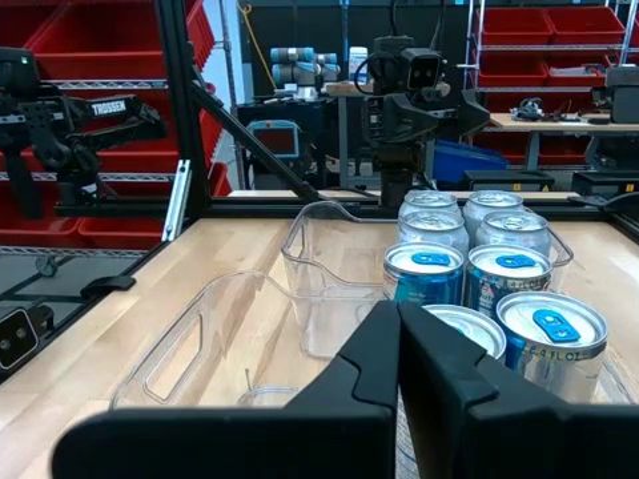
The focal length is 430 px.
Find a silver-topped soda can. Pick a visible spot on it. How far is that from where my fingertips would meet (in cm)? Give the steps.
Where the fingertips would meet: at (397, 314), depth ≈ 10.9 cm
Silver-topped soda can: at (515, 228), depth ≈ 36.4 cm
Ahead = object depth − fingertip depth = 36.4 − 10.9 = 25.5 cm
Right of the fingertips ≈ 12.5 cm
Down from the fingertips ≈ -3.0 cm
Total distance = √(ahead² + right² + down²) = √(25.5² + 12.5² + (-3.0)²) = 28.6 cm
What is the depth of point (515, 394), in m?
0.06
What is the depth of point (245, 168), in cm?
296.1
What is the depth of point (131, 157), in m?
1.75
